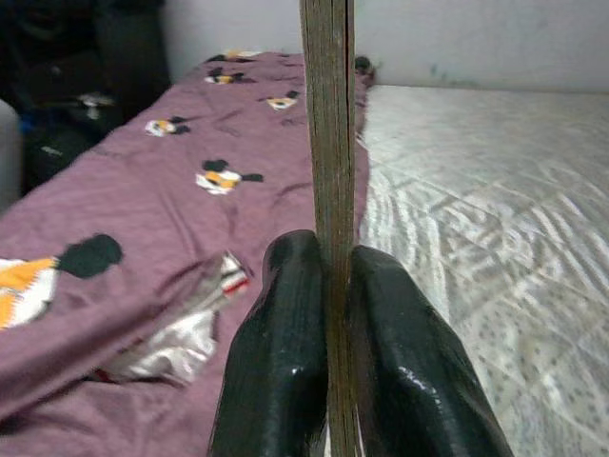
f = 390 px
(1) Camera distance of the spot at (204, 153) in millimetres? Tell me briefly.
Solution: Roughly 829 millimetres from the viewpoint.
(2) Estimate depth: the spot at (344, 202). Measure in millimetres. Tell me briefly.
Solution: Roughly 94 millimetres.
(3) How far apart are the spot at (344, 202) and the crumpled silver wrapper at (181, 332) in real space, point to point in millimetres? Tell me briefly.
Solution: Close to 346 millimetres.
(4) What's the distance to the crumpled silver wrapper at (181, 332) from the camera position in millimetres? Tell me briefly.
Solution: Roughly 390 millimetres.
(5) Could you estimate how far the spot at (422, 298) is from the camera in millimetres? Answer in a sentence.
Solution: The depth is 74 millimetres.
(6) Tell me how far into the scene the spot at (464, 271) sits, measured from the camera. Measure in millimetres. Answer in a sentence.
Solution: The camera is 545 millimetres from the spot at (464, 271).
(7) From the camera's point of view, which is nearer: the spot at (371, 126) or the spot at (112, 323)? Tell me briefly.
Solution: The spot at (112, 323), I think.
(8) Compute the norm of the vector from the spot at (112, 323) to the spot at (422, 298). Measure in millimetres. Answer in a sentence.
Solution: It's about 378 millimetres.
